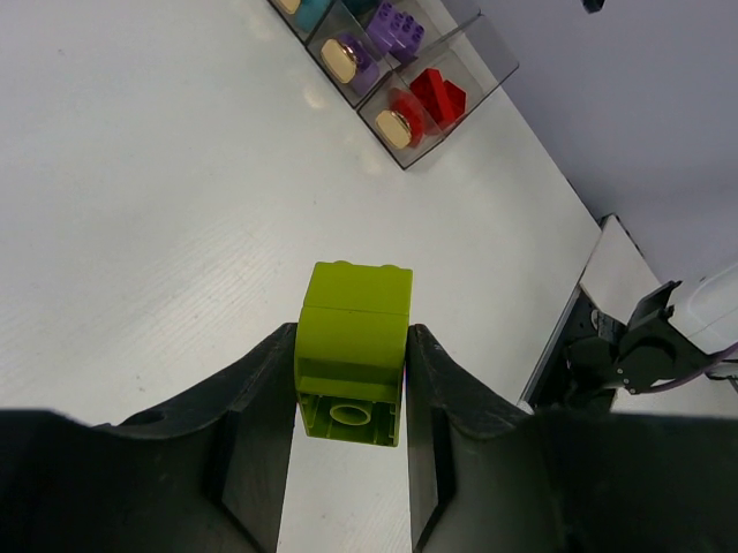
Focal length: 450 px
Input: Tell me the distance between point (250, 175) and point (318, 114). Measure in centimeters.
Output: 11 centimetres
Input: What's the as-the-crow-flies distance from point (226, 479) to point (374, 373) in centimeters?
Output: 6 centimetres
Input: What's the straight distance from point (516, 101) over to point (106, 273) in centimeters?
Output: 62 centimetres
Input: point (374, 373) vs point (106, 273), which is further away
Output: point (106, 273)
Input: Give me the depth of point (516, 101). Measure in centimeters.
Output: 68 centimetres
